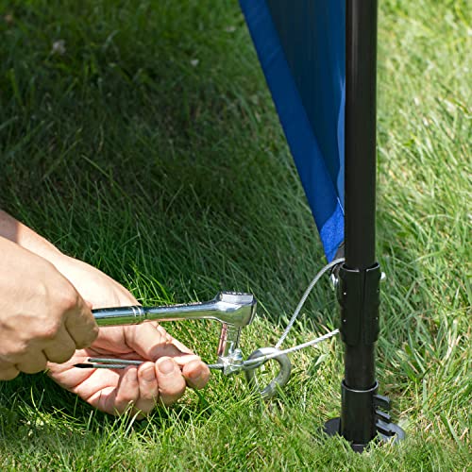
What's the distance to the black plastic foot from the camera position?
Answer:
It's roughly 113.5 cm from the lens.
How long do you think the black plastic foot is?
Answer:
Probably 7.2 cm.
